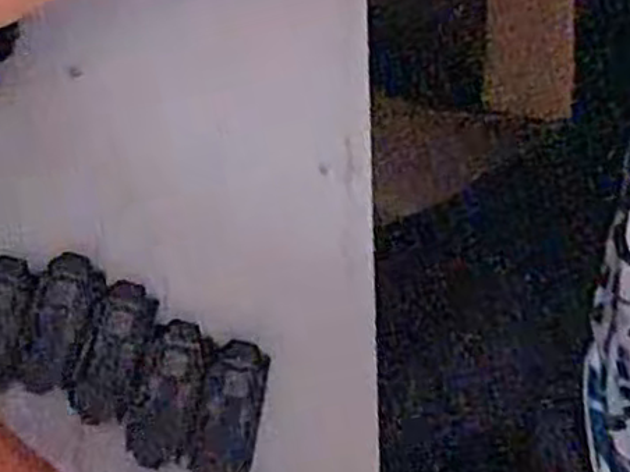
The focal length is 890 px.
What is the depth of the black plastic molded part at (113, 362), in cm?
33.0
